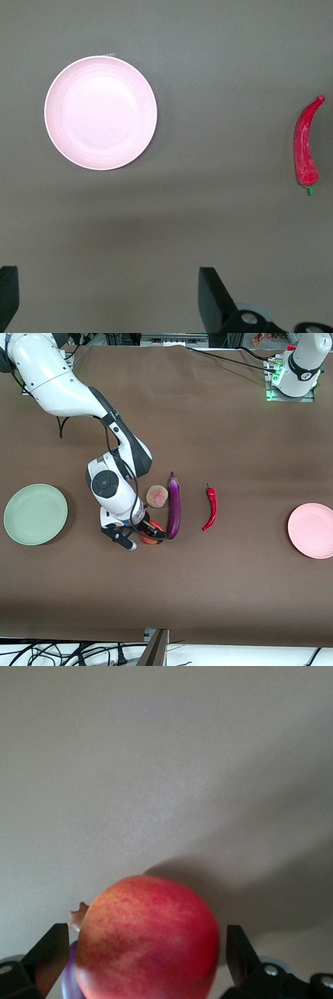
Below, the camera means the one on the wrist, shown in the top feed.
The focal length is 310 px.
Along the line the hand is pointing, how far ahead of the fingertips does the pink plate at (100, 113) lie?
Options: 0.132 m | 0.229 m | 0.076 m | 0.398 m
0.398 m
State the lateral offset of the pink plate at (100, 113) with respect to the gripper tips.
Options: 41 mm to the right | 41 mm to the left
41 mm to the left
